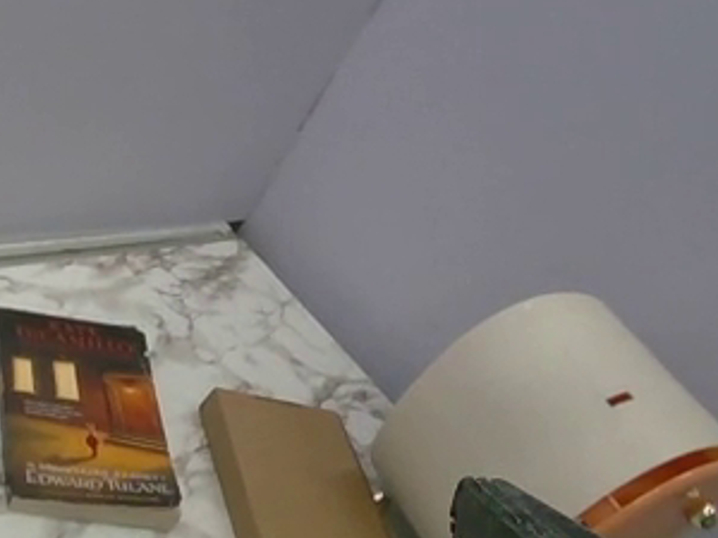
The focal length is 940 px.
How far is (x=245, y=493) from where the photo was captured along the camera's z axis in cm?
71.3

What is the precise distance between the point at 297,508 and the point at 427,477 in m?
0.105

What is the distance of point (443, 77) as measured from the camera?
99.2 centimetres

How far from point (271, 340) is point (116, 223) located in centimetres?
19.8

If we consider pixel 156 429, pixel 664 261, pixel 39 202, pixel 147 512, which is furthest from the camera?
pixel 664 261

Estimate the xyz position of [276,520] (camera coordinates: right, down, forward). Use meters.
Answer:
(-0.063, 0.193, 0.706)

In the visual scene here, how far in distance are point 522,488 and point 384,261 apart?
40.8cm

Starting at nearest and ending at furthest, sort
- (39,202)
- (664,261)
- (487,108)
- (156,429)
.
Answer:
(156,429), (39,202), (664,261), (487,108)

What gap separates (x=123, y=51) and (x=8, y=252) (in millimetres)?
203

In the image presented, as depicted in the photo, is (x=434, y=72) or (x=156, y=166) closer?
(x=156, y=166)

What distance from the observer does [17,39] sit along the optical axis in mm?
698

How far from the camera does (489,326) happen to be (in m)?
0.745

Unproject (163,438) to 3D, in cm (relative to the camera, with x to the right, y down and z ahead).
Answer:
(-15.2, 13.2, 71.5)

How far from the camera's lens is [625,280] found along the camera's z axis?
91.3cm

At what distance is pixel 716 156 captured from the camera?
2.843 feet

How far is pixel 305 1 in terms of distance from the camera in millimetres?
927

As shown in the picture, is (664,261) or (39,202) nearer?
(39,202)

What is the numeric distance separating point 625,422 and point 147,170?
50.9 cm

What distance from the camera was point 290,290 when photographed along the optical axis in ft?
3.646

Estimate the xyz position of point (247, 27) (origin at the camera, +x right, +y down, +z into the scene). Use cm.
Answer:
(-10.5, -22.1, 89.0)

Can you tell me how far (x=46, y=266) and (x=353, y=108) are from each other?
1.266 ft

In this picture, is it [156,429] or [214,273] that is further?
[214,273]

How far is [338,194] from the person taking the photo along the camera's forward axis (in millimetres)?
1069
